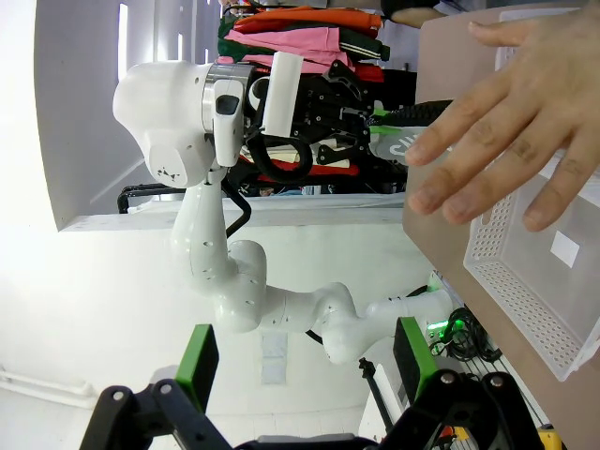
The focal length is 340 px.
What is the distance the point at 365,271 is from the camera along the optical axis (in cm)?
196.6

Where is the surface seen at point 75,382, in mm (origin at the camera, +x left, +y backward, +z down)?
(1792, -2102, 1208)

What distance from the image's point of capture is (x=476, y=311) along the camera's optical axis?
612mm

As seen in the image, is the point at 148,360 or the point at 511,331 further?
the point at 148,360

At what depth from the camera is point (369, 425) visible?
4.376 ft

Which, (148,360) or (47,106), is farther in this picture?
(148,360)

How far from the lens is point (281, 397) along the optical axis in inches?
93.34

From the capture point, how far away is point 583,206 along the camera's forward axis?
0.343m

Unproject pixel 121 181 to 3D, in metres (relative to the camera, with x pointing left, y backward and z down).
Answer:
(1.512, -2.587, -0.417)

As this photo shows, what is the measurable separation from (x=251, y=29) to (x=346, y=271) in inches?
56.23

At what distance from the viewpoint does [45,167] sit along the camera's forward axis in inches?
58.90

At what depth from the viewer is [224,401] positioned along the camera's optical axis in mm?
2322

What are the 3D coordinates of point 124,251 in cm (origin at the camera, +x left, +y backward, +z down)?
(99.5, -174.7, 11.7)

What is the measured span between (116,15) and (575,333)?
3.287m

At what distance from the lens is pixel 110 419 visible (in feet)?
0.258

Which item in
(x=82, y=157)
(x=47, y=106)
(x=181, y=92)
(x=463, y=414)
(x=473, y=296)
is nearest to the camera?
(x=463, y=414)

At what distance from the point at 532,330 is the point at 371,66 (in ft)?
5.294

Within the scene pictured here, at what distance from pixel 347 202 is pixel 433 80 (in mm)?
1476

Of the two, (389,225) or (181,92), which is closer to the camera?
(181,92)

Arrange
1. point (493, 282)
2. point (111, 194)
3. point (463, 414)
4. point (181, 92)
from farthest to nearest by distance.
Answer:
1. point (111, 194)
2. point (493, 282)
3. point (181, 92)
4. point (463, 414)

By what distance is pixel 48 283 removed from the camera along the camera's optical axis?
1754mm

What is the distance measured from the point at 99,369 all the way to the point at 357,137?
8.387 feet

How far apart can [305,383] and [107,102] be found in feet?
8.650
